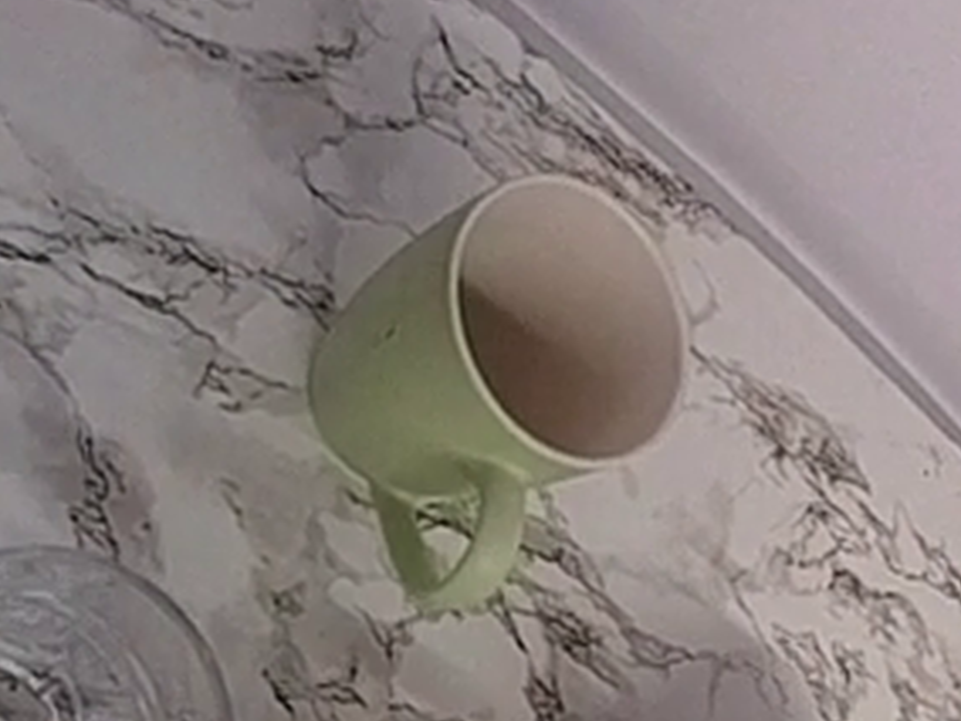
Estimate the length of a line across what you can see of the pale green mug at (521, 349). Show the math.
Real size ≈ 11.5 cm
Edge pixels: (372, 493), (645, 230)
Size in the image = √((645 - 372)² + (493 - 230)²) = 379 px
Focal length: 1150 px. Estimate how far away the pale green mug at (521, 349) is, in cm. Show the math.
Depth = focal length × real size / size in the image = 1150 × 11.5 / 379 = 34.9 cm
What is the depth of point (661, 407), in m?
0.31
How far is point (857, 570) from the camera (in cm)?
50.0
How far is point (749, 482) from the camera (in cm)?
46.9
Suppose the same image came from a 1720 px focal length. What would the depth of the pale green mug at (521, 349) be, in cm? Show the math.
Depth = focal length × real size / size in the image = 1720 × 11.5 / 379 = 52.2 cm
